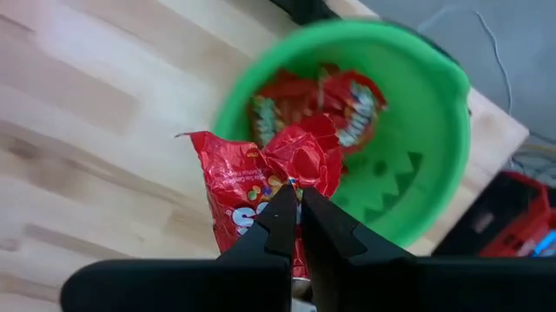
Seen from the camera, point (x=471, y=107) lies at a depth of 0.33 metres.
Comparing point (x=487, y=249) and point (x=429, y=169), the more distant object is point (x=487, y=249).
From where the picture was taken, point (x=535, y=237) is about 1.10 metres away.
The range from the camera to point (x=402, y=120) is 0.23 metres.
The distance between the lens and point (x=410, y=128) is 0.22 metres.
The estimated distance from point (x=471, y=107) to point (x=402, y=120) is 0.16 metres.
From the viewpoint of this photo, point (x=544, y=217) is 1.10 metres away.
